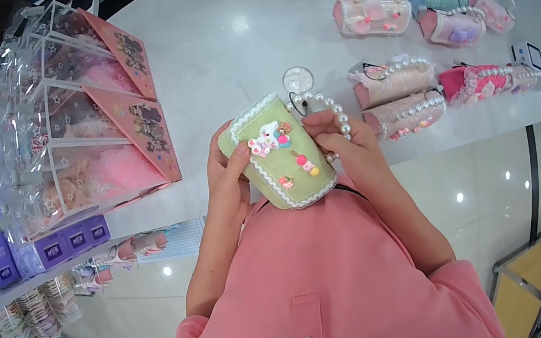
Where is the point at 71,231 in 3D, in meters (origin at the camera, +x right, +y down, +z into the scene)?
(-0.493, 0.139, 0.421)

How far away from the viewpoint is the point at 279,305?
0.20 metres

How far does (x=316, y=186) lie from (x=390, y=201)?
10.1cm

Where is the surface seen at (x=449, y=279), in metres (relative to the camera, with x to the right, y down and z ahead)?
(0.247, 0.144, 0.231)

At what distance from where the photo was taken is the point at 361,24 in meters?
0.37

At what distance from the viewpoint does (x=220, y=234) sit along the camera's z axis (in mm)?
326

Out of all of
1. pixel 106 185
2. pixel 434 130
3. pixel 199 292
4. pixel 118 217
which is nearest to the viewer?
pixel 106 185

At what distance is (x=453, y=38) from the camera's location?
351 mm

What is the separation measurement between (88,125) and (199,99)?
0.26m

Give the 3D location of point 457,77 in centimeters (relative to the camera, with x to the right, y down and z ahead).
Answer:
(37.4, -19.8, 34.7)

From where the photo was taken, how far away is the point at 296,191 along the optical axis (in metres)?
0.31

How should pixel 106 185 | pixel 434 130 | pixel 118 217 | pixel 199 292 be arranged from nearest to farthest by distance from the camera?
pixel 106 185 < pixel 199 292 < pixel 434 130 < pixel 118 217

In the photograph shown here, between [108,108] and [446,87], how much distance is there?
0.66 m

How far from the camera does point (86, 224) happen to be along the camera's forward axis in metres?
0.48

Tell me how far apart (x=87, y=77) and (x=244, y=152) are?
1.077 feet

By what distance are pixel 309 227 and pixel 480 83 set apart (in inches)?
16.96

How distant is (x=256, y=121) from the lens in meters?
0.28

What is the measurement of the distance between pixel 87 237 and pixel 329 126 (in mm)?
627

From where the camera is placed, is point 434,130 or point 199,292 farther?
point 434,130

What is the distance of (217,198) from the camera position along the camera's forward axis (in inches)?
12.08

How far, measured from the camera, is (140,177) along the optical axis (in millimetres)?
392

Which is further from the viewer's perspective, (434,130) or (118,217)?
(118,217)
